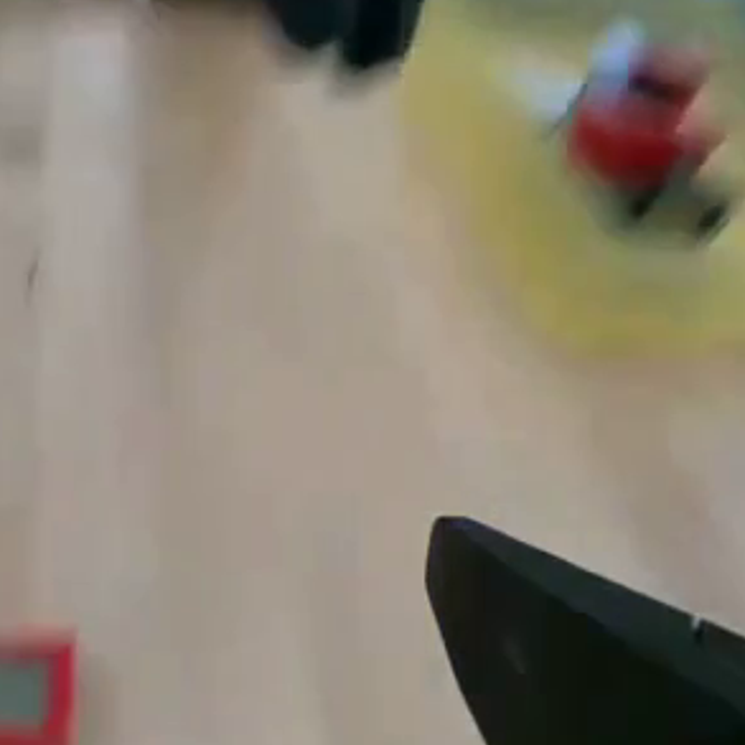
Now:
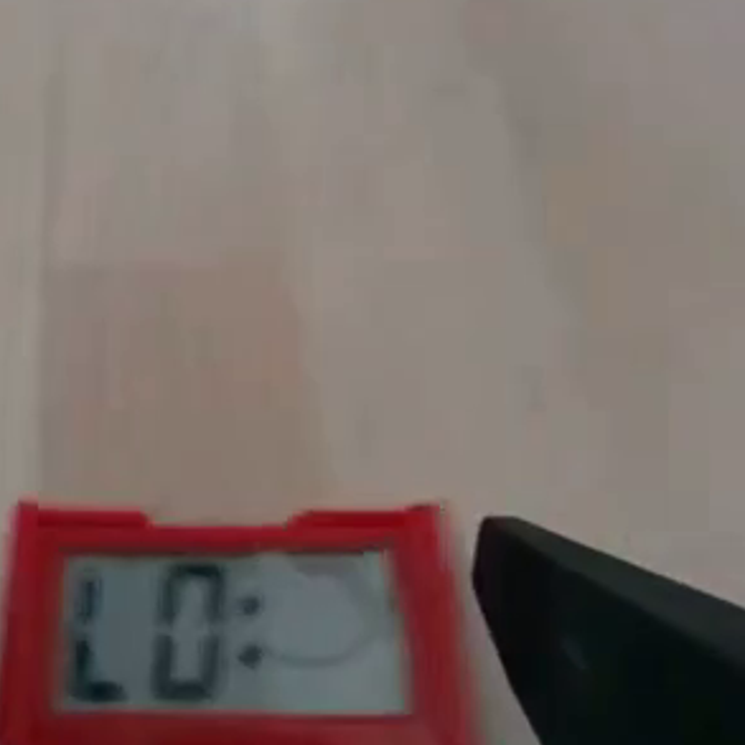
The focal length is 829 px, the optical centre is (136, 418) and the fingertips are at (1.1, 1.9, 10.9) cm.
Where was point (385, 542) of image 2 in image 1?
[49, 659]
